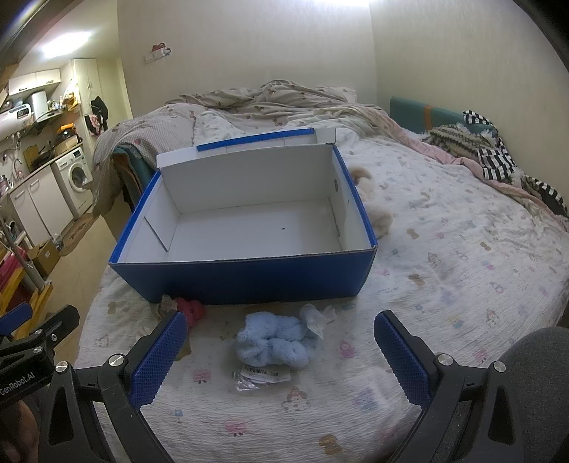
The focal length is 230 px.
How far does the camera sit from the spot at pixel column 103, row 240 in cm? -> Roughly 140.5 cm.
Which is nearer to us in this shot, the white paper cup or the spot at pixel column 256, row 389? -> I can't find the white paper cup in this picture.
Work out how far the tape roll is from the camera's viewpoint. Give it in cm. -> There isn't a tape roll in this view.
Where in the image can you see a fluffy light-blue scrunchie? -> column 273, row 341
